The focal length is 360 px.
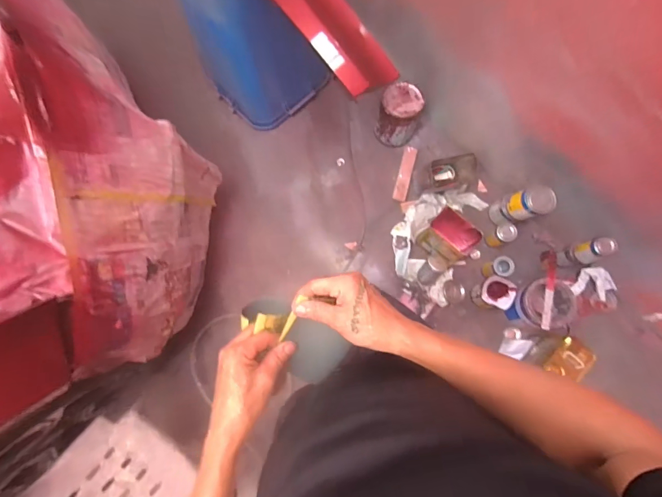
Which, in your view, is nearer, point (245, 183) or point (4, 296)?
point (4, 296)

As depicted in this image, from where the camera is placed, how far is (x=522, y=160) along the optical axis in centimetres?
131.2

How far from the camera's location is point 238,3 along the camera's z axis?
0.98 m

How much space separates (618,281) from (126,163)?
5.231 ft

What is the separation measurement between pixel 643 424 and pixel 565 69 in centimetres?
103.5

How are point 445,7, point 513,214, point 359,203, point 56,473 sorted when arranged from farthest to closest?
1. point 359,203
2. point 513,214
3. point 445,7
4. point 56,473

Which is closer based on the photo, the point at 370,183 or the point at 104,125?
the point at 104,125

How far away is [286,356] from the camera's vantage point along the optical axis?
1.537 feet

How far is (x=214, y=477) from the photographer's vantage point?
0.39 m

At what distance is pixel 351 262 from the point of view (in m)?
1.41

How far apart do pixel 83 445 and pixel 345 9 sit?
126.6cm

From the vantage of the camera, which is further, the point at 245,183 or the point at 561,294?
the point at 245,183

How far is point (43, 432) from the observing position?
88.3 cm

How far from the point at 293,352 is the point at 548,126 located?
114.0 centimetres

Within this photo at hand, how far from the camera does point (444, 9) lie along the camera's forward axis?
1175 mm

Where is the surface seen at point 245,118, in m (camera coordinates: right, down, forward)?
(-0.341, -0.517, 1.450)

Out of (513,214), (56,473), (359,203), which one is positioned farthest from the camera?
(359,203)

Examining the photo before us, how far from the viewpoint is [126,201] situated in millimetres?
806

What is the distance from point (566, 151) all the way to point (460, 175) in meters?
0.35

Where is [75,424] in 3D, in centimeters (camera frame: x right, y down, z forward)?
(-74.3, 51.1, 105.9)

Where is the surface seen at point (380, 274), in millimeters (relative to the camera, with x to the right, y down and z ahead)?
(191, 100, 1418)

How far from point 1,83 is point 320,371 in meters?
0.72

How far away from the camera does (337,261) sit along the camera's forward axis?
1415 millimetres
